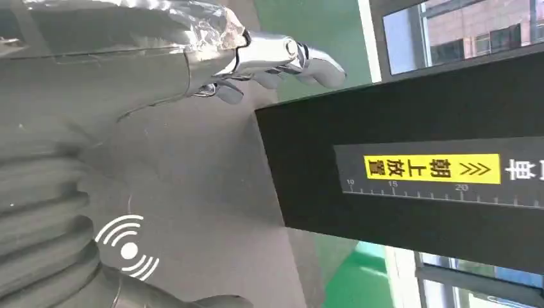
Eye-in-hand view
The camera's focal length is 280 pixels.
### Is point (391, 120) located more distant from the camera compared to point (312, 40)?
No.

### Is point (339, 124) located more distant from the camera compared to point (509, 64)?
Yes.

### Is point (215, 191) located more distant from the camera compared to point (282, 276)?
No.

### Depth to point (258, 288), please. (Unit: centimeters)
Approx. 28.5 centimeters.

### Let me check the distance from point (215, 191) to point (339, 124). (Unit: centimeters)
Approx. 12.4 centimeters.

### Please estimate how far point (312, 40) lies from point (509, 64). (Unit: centimeters)
Approx. 29.8 centimeters.

### What's the 3D distance point (282, 276) to point (391, 120), in centimeters?
Approx. 21.5 centimeters.

